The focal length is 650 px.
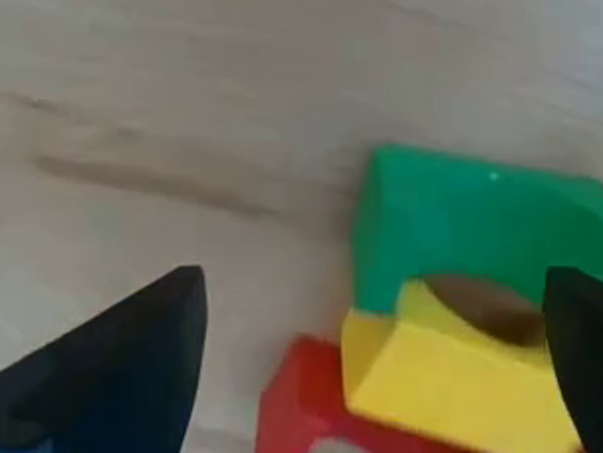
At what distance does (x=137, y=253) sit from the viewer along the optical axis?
17.1 cm

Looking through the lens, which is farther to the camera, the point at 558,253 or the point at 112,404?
the point at 558,253

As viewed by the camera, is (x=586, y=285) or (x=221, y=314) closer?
(x=586, y=285)

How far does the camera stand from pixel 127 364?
71 mm

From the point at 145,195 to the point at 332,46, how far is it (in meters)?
0.06

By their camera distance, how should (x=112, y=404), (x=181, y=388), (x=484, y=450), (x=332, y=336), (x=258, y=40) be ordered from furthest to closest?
(x=332, y=336)
(x=484, y=450)
(x=258, y=40)
(x=181, y=388)
(x=112, y=404)

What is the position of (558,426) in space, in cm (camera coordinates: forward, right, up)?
(15.6, 6.2, -4.8)

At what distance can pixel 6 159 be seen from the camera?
157 millimetres

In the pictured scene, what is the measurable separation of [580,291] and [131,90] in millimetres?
103

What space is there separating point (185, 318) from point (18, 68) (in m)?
0.09

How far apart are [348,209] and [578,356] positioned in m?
0.07

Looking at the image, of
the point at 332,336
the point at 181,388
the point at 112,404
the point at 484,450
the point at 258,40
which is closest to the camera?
the point at 112,404

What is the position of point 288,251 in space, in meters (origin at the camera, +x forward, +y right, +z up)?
(0.168, -0.003, -0.006)

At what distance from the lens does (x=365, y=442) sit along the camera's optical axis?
0.18 metres

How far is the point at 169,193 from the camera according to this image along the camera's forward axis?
0.16m

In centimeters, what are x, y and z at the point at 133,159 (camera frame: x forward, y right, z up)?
(15.6, -4.0, 1.6)

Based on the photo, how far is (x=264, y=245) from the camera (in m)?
0.17

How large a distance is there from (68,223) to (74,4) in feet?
0.19

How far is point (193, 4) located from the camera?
134 mm

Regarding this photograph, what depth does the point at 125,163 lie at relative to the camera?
156 mm

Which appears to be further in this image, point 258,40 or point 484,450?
point 484,450

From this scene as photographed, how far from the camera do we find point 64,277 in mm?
177

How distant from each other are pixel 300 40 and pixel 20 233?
9.0 cm
